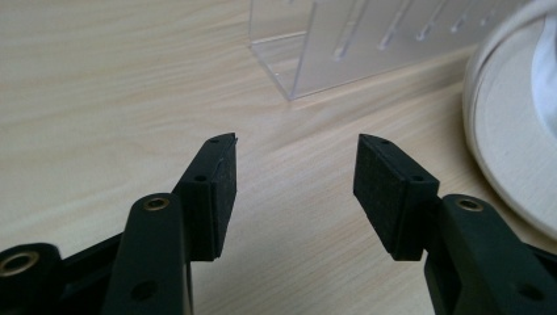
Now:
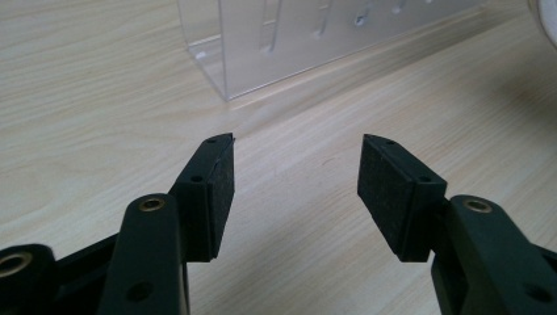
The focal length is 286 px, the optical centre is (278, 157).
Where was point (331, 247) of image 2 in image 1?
hidden
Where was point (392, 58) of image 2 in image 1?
[442, 74]
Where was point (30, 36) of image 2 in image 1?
[102, 19]
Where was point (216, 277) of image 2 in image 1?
[288, 267]
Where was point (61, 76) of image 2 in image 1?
[132, 61]
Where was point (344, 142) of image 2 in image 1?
hidden
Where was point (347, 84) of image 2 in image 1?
[401, 95]
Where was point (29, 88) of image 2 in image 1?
[104, 69]
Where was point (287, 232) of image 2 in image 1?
[352, 231]
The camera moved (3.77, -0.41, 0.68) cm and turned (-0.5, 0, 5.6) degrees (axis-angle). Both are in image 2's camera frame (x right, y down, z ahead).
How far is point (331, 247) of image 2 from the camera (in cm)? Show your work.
Match in image 1: hidden, so can't triangulate
Depth by eye ≈ 14.0 cm
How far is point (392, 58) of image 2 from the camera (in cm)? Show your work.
Match in image 1: (442, 74)
Lens distortion: small
Without the rotation = (442, 74) rotated by (0.5, 0, -5.6) degrees = (433, 56)
Shift in x = 433 - 392 = 41 px
Pixels from centre = 433 - 278 = 155 px
Depth = (focal length * move right - pixels from centre * move ahead) / shift = (286 * 3.77 - 155 * 0.68) / 41 = (1078.22 - 105.4) / 41 = 972.82 / 41 = 23.7 cm
